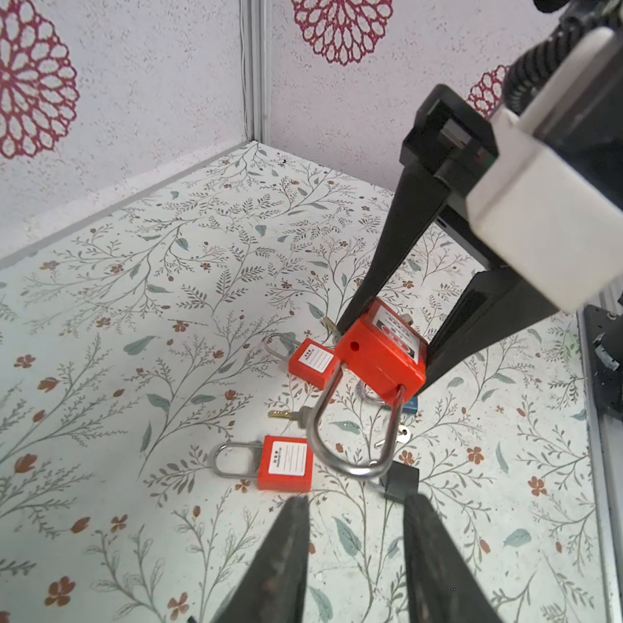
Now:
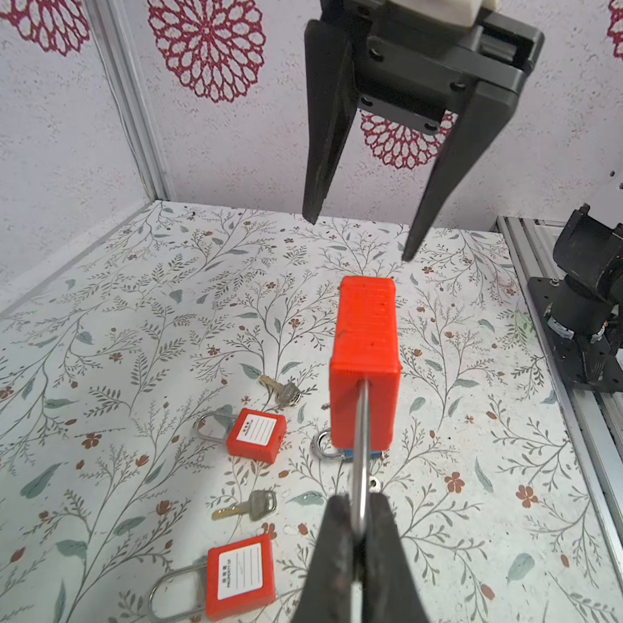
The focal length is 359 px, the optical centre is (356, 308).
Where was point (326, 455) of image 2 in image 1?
[369, 397]
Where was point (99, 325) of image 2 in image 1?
[195, 236]
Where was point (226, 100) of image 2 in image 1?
[339, 63]
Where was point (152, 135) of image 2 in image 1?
[265, 79]
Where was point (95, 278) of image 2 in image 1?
[195, 195]
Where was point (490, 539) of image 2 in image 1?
[496, 508]
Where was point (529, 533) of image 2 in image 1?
[532, 516]
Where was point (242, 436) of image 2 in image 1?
[303, 359]
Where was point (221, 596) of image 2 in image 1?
[271, 471]
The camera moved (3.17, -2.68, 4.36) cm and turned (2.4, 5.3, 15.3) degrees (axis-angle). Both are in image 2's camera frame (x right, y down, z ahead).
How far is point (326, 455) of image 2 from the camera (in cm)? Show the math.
Same point in image 1: (369, 397)
Lens distortion: small, but non-square pixels can throw off triangulation
Depth by eye: about 33.9 cm
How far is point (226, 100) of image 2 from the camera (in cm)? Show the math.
Same point in image 1: (339, 63)
Lens distortion: small, but non-square pixels can throw off triangulation
Depth by eye: about 68.0 cm
